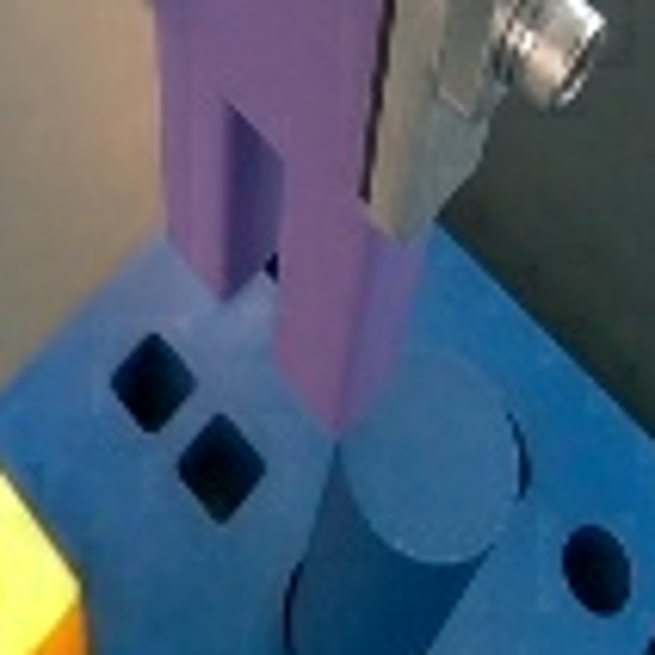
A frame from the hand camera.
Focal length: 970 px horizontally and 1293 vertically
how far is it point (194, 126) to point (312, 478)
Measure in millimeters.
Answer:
165
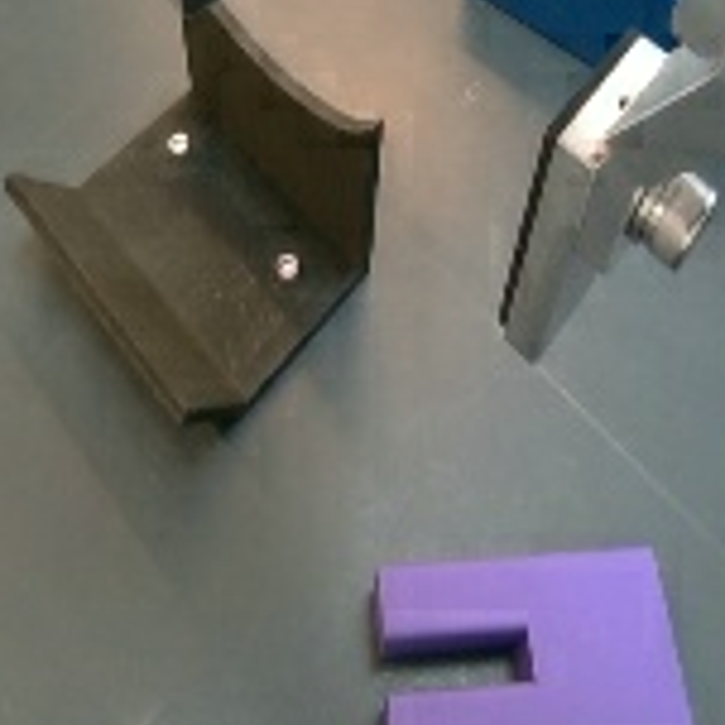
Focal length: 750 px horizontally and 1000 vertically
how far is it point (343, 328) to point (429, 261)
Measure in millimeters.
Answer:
49
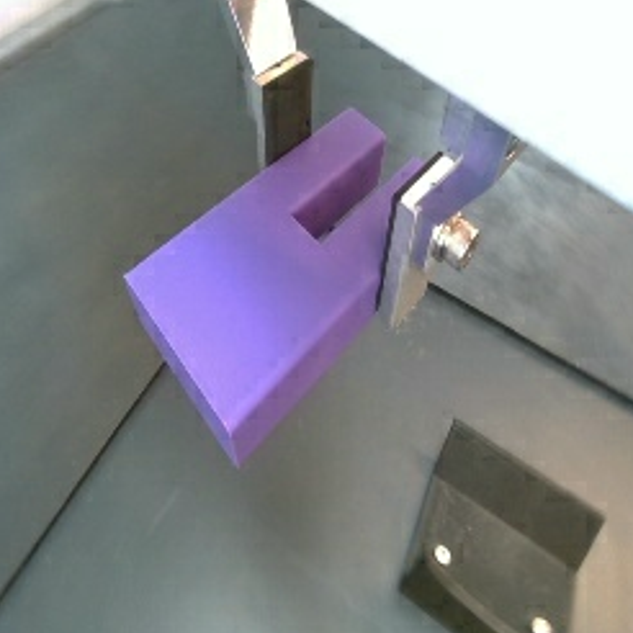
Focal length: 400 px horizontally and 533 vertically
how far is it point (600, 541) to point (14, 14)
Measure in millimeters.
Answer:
824
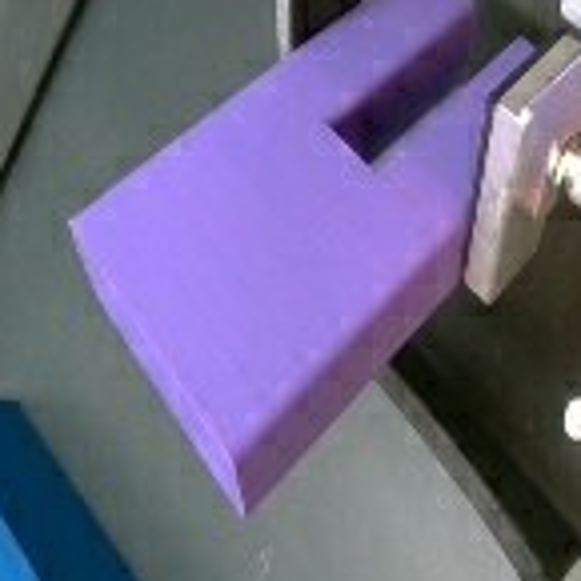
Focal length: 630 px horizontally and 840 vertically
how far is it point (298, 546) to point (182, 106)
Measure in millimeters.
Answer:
189
